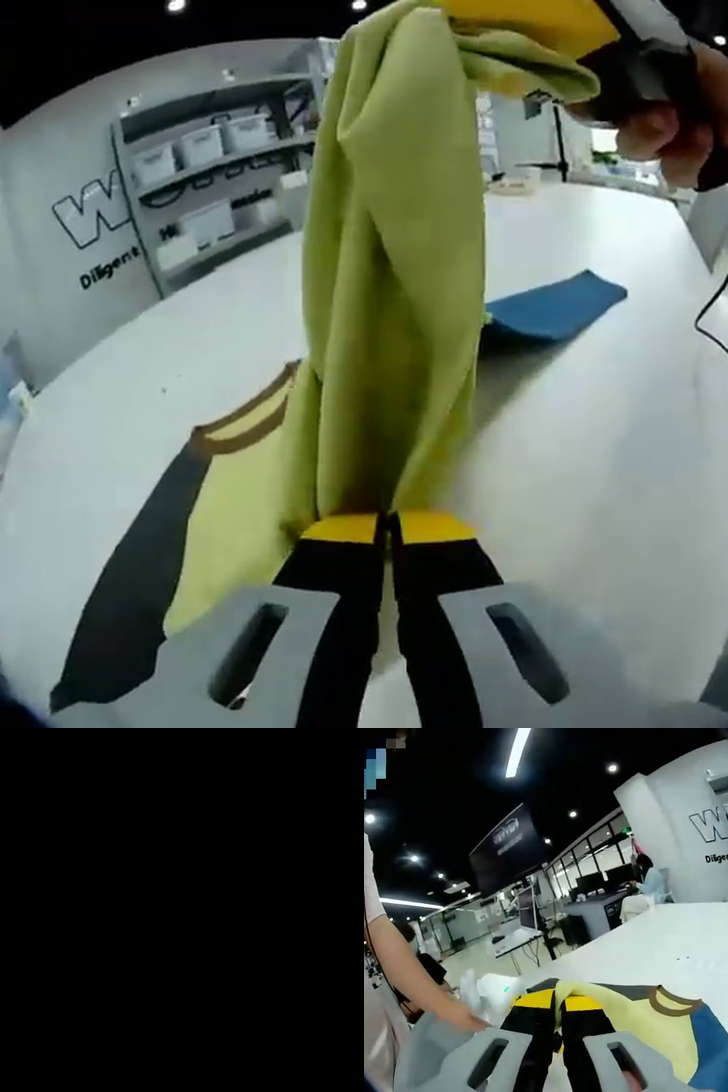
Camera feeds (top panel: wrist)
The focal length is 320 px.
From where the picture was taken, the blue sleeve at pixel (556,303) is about 13 inches away.
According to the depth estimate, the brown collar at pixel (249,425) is 11 inches from the camera.
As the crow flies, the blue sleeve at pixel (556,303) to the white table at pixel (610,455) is 9 inches.
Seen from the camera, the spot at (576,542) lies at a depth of 5 inches.
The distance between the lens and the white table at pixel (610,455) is 7 inches.
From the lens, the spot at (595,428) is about 7 inches away.
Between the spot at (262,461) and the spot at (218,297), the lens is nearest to the spot at (262,461).
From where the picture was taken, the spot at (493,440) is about 8 inches away.
